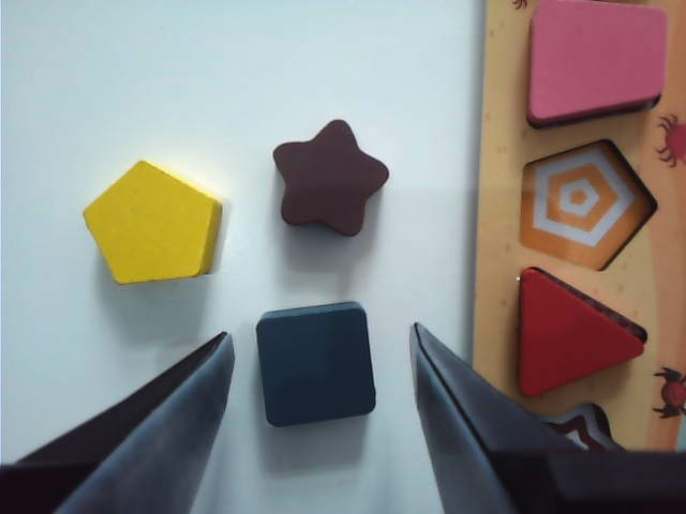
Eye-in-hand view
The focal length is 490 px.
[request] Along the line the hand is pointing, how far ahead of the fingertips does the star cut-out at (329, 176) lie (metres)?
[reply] 0.023
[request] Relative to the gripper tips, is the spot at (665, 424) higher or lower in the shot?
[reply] lower
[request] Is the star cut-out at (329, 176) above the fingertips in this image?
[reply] yes
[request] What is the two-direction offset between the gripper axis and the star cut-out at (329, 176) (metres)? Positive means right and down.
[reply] [0.003, -0.041]
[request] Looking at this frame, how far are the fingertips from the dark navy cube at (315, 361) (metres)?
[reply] 0.008
